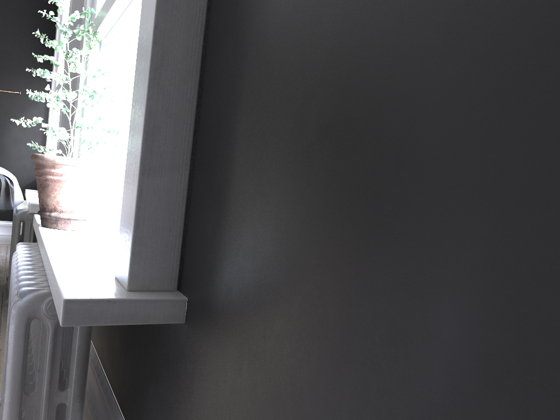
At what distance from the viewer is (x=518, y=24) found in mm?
471

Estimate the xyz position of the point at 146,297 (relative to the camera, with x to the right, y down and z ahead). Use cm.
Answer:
(-34, 19, 122)

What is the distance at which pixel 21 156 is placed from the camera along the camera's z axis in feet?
22.8

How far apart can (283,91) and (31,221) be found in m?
3.81

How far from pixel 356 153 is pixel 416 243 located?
17 centimetres

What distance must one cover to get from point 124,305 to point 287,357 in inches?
21.5

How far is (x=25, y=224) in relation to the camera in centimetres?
406

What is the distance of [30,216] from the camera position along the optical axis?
4035 mm

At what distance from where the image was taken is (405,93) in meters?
0.60

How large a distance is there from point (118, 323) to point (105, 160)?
1825 mm

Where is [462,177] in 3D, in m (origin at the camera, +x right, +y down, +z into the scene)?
(0.19, -0.04, 0.52)

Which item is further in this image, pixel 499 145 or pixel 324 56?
pixel 324 56

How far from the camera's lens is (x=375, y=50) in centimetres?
66

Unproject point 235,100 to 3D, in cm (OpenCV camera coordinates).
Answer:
(-10, -26, 108)

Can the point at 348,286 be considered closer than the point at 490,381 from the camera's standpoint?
No

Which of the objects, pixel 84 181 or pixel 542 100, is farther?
pixel 84 181

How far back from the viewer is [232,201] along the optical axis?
3.44ft

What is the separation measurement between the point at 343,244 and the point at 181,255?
0.74 meters

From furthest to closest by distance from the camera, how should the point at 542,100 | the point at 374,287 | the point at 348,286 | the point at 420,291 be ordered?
the point at 348,286 > the point at 374,287 > the point at 420,291 > the point at 542,100

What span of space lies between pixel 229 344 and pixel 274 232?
0.29 meters

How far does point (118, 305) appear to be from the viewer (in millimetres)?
1175

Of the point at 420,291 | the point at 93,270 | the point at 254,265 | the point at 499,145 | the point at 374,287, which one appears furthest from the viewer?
the point at 93,270

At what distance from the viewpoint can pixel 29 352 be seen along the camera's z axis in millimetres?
1956
